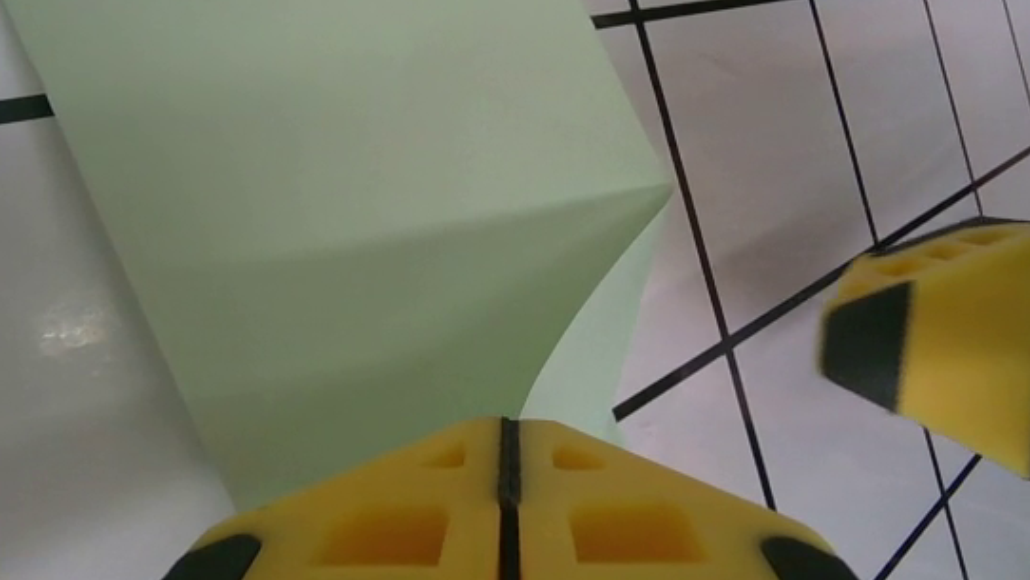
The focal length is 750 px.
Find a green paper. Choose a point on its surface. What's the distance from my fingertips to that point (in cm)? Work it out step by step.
Where the fingertips would meet: at (511, 455), depth ≈ 9.4 cm
Green paper: at (371, 168), depth ≈ 13.7 cm
Forward = object depth - fingertip depth = 13.7 - 9.4 = 4.3 cm
Right of the fingertips ≈ -2.5 cm
Down from the fingertips ≈ -3.7 cm
Distance = √(forward² + right² + down²) = √(4.3² + (-2.5)² + (-3.7)²) = 6.2 cm
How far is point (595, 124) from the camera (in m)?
0.146
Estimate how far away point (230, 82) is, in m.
0.133
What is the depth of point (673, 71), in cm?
22.5
